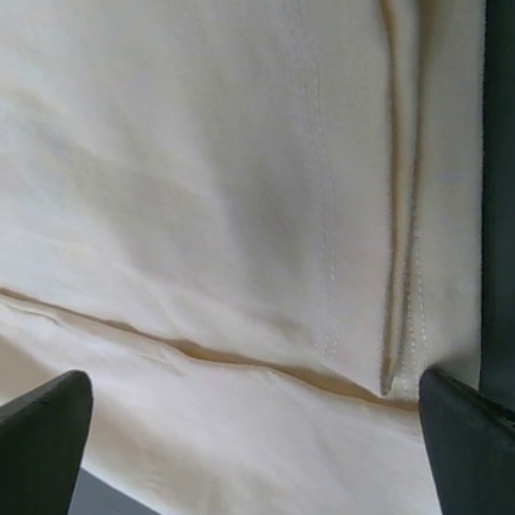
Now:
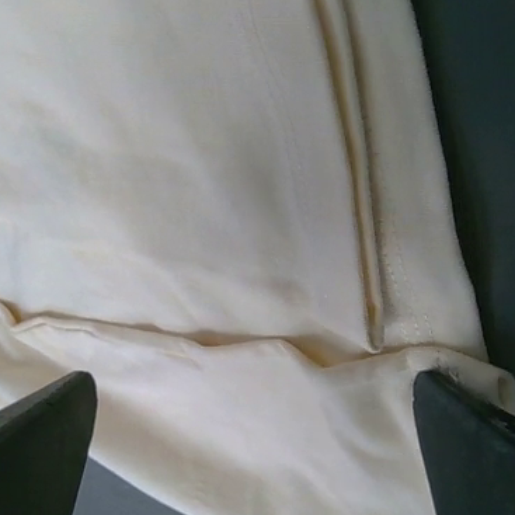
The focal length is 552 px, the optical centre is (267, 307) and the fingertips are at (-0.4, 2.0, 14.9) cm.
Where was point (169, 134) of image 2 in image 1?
[189, 165]
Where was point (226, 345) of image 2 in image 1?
[216, 362]
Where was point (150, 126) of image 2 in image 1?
[170, 154]
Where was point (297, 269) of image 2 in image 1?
[307, 314]
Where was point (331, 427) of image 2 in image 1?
[312, 447]
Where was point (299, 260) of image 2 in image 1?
[312, 307]
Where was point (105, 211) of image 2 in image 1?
[99, 218]
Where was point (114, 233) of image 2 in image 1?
[103, 238]
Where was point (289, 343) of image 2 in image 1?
[287, 374]
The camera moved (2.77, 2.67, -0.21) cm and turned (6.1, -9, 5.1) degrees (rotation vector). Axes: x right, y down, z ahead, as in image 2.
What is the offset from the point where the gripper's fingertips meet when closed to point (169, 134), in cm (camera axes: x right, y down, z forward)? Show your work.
Match in image 1: (189, 165)
Lens distortion: small
Corrected for the turn = (189, 165) rotated by (-6.1, 9, -5.1) degrees = (268, 231)
Shift in x = 268 - 169 = 99 px
Pixels from centre = 268 - 267 = 1 px
Depth = (focal length · move right - pixels from centre · move ahead) / shift = (552 · 2.77 - 1 · (-0.21)) / 99 = (1529.04 - (-0.21)) / 99 = 1529.25 / 99 = 15.4 cm
Right of the camera = (x - centre x) · depth / focal length = (169 - 267) · 15.4 / 552 = -2.7 cm
Down from the camera = (y - centre y) · depth / focal length = (134 - 307) · 15.4 / 552 = -4.8 cm
From the fingertips = (right, down, depth) - fingertips = (-2.7, -4.8, 15.4) - (-0.4, 2.0, 14.9) = (-2.3, -6.8, 0.5) cm
If I closed now, would that point be between the fingertips? no
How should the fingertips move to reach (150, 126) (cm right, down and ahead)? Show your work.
Match in image 1: (170, 154)
Lens distortion: small
Corrected for the turn = (170, 154) rotated by (-6.1, 9, -5.1) degrees = (249, 223)
Shift in x = 249 - 150 = 99 px
Pixels from centre = 249 - 267 = -18 px
Depth = (focal length · move right - pixels from centre · move ahead) / shift = (552 · 2.77 - (-18) · (-0.21)) / 99 = (1529.04 - 3.78) / 99 = 1525.26 / 99 = 15.4 cm
Right of the camera = (x - centre x) · depth / focal length = (150 - 267) · 15.4 / 552 = -3.3 cm
Down from the camera = (y - centre y) · depth / focal length = (126 - 307) · 15.4 / 552 = -5.0 cm
From the fingertips = (right, down, depth) - fingertips = (-3.3, -5.0, 15.4) - (-0.4, 2.0, 14.9) = (-2.9, -7.0, 0.5) cm
If I closed now, would that point be between the fingertips? no
